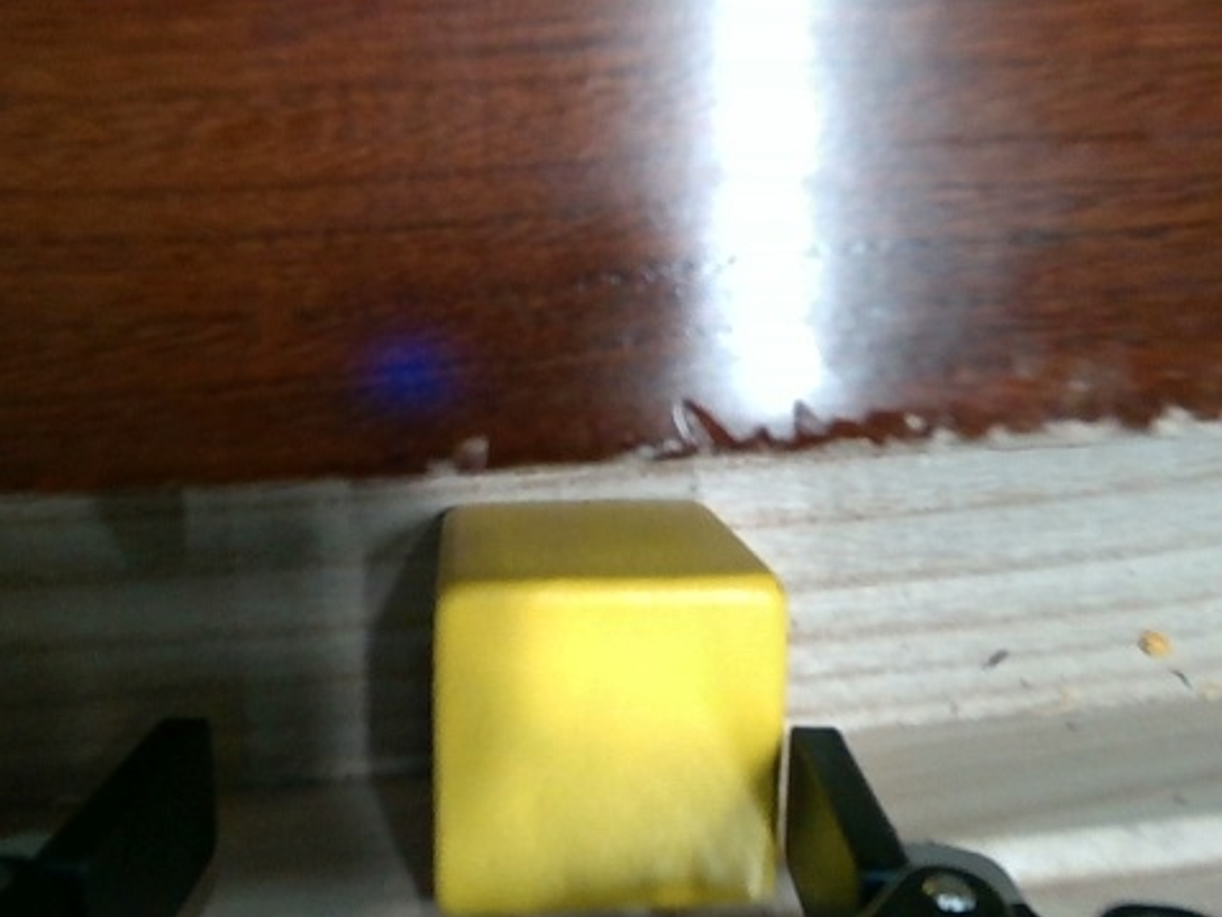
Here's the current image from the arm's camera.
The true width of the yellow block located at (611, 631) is 49 millimeters.
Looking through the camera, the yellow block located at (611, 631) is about 138 millimeters away.
